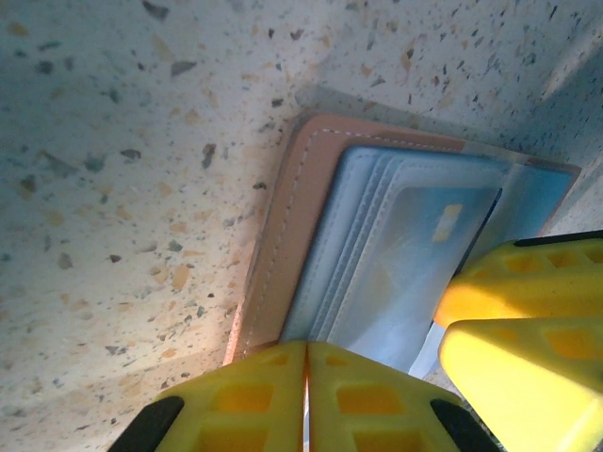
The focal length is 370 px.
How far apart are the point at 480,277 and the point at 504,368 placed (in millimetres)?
38

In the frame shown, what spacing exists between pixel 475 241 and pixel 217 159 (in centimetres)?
9.4

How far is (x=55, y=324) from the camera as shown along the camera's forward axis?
6.0 centimetres

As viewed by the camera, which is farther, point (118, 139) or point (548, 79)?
point (548, 79)

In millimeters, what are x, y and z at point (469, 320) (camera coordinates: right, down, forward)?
(46, 26, 100)

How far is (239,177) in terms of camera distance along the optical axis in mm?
67

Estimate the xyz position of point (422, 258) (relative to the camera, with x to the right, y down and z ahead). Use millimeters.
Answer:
(34, 9, 102)

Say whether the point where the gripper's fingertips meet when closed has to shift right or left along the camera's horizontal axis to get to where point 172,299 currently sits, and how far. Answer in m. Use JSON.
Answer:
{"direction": "left", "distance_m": 0.027}

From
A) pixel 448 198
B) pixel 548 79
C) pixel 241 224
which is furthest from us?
pixel 548 79

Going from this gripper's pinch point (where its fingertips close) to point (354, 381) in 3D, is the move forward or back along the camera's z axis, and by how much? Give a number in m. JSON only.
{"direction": "back", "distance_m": 0.024}

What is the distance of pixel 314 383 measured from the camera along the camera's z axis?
0.222 ft

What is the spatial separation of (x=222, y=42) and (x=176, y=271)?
0.041m

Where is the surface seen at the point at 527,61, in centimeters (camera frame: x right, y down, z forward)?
(6.5, -4.7, 10.4)

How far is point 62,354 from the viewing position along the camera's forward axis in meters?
0.064

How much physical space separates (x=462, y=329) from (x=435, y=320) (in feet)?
0.111

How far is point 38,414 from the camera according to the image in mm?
67

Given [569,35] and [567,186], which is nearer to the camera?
[569,35]

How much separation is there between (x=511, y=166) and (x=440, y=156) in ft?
0.137

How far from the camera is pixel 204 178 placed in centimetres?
6.3

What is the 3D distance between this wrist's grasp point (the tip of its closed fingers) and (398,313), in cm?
3.4

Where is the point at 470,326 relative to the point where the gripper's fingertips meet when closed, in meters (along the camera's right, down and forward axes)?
(0.044, -0.007, 0.005)

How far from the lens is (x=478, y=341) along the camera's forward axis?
0.094m

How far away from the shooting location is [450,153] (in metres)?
0.095

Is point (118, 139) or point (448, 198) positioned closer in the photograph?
point (118, 139)

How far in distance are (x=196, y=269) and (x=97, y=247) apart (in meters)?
0.019

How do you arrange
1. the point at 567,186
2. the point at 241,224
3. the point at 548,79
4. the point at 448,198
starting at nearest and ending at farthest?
1. the point at 241,224
2. the point at 448,198
3. the point at 548,79
4. the point at 567,186

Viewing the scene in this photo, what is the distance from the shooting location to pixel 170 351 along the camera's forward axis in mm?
78
